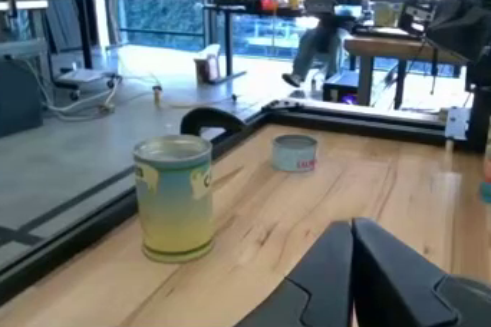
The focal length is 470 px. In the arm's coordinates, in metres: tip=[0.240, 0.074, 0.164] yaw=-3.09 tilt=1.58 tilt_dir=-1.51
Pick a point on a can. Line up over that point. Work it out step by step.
Can: at (172, 155)
Spot straight below the gripper: below the picture
Gap right in the picture: about -0.122 m
Gap up in the picture: about 0.278 m
Picture right, in the arm's axes = (cos(yaw), sin(yaw)) = (cos(-3.09), sin(-3.09)) = (-0.999, -0.052)
Picture up, in the arm's axes = (-sin(yaw), cos(yaw)) = (0.052, -0.999)
Move = gap right * picture right + gap up * picture up = -0.122 * (-0.999, -0.052) + 0.278 * (0.052, -0.999) = (0.136, -0.271) m
Target = tip + move = (0.240, 0.074) + (0.136, -0.271) = (0.376, -0.197) m
Length of the move = sqrt(0.136^2 + (-0.271)^2) = 0.303 m
Lined up before moving (within 0.02 m)? 0.303 >= 0.02, so no
